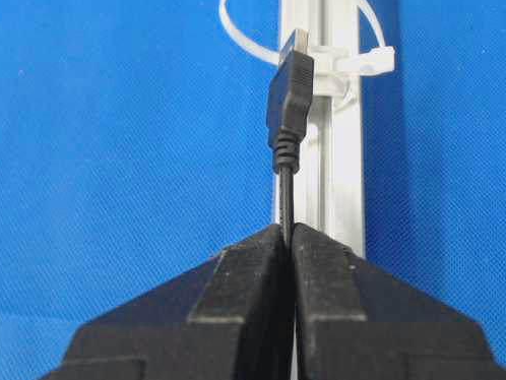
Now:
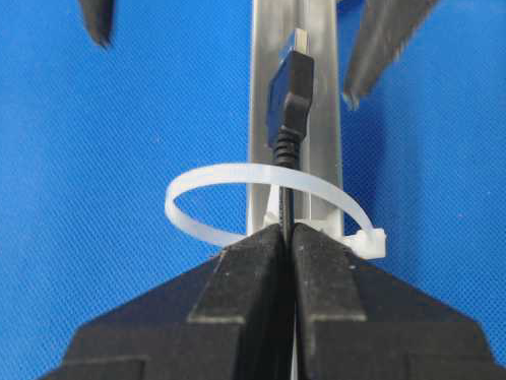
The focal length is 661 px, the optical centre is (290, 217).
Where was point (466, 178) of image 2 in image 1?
[463, 40]
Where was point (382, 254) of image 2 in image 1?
[390, 67]
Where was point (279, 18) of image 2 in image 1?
out of view
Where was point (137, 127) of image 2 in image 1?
out of view
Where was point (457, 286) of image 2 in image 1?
[453, 121]
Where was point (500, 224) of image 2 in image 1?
[491, 76]
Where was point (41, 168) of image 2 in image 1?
[104, 23]
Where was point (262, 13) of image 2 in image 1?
out of view
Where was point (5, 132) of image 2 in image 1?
out of view
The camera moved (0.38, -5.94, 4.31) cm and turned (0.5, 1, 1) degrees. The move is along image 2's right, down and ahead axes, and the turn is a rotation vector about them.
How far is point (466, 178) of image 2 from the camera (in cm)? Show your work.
Same point in image 1: (463, 40)
Lens distortion: small
With the camera's turn undone = (463, 40) rotated by (-0.5, -1, -1) degrees = (447, 44)
Parallax in y = 44 - 178 = -134 px
Pixels from centre = 44 - 217 = -173 px
Depth = (focal length * move down - pixels from centre * move ahead) / parallax = (661 * (-5.94) - (-173) * 4.31) / (-134) = (-3926.34 - (-745.63)) / (-134) = -3180.71 / (-134) = 23.7 cm
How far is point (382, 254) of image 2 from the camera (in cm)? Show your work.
Same point in image 1: (390, 67)
Lens distortion: small
With the camera's turn undone = (390, 67) rotated by (-0.5, -1, -1) degrees = (375, 72)
Parallax in y = 72 - 254 = -182 px
Pixels from centre = 72 - 217 = -145 px
Depth = (focal length * move down - pixels from centre * move ahead) / parallax = (661 * (-5.94) - (-145) * 4.31) / (-182) = (-3926.34 - (-624.95)) / (-182) = -3301.39 / (-182) = 18.1 cm
